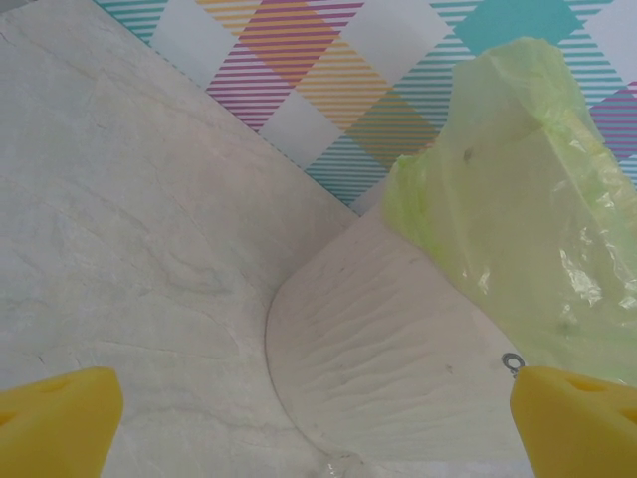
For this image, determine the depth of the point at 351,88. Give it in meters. 0.481
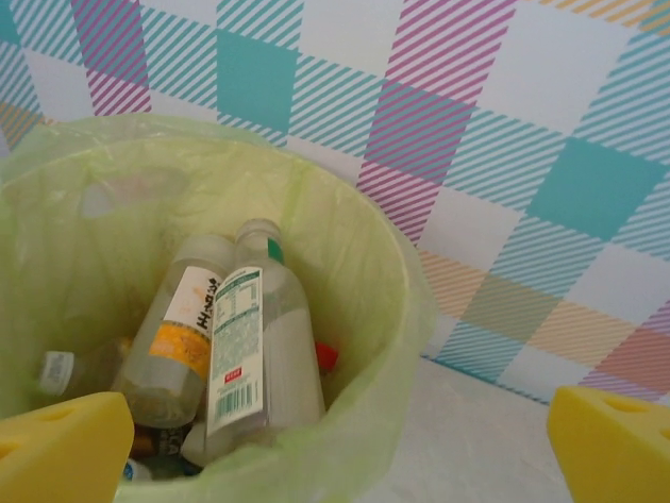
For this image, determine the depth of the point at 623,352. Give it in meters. 0.494
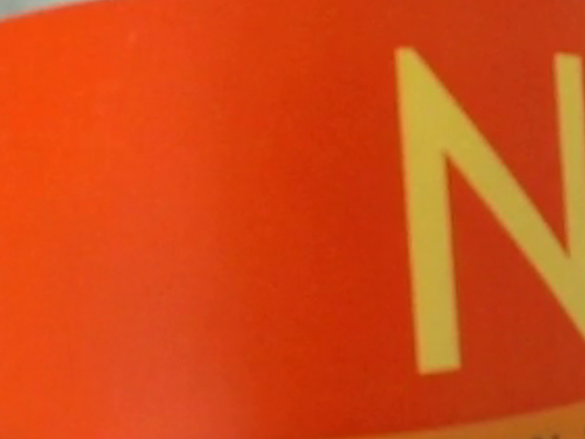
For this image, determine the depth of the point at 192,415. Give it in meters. 0.048
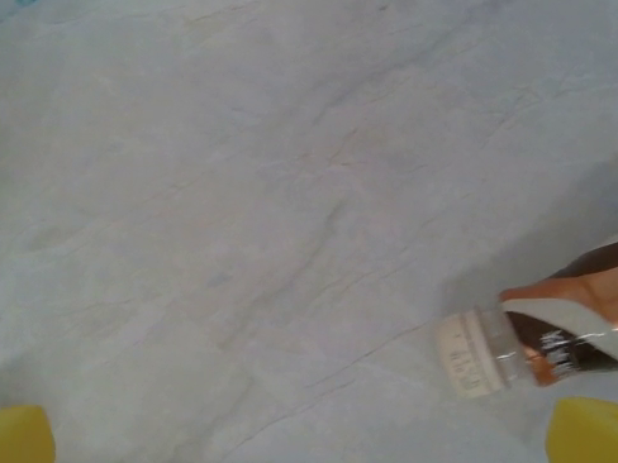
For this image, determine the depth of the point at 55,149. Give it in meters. 0.307
